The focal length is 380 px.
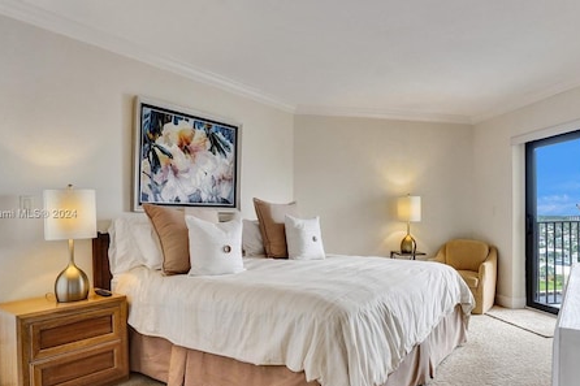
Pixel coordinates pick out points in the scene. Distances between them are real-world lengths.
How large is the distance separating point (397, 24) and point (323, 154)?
7.56ft

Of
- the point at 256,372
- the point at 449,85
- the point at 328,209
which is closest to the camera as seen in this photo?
the point at 256,372

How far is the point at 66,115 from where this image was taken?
113 inches

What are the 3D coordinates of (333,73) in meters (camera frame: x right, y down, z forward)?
(0.43, -1.14, 3.66)

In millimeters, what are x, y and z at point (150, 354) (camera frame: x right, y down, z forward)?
(-942, 1107, 2625)

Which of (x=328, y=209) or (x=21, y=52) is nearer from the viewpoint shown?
(x=21, y=52)

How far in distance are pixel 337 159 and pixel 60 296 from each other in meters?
3.28

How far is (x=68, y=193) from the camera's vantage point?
8.18ft

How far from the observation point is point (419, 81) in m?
3.75

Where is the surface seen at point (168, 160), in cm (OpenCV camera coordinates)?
(-104, -27, 344)

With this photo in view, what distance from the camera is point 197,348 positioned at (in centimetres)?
226

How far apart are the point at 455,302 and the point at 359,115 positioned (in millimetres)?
2774

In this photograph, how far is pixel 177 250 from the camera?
270cm

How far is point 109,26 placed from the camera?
9.51ft

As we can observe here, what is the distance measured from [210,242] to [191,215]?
0.49 m

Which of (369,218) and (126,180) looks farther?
(369,218)

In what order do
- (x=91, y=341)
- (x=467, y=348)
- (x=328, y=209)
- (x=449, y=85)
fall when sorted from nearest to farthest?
(x=91, y=341) → (x=467, y=348) → (x=449, y=85) → (x=328, y=209)

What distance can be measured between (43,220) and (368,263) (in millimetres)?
2353

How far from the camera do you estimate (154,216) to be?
2.82 meters

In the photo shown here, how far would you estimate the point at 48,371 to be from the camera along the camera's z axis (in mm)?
2274

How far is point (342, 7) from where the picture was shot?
2.47 metres

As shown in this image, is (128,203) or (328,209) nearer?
(128,203)

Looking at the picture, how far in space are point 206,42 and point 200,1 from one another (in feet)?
1.98
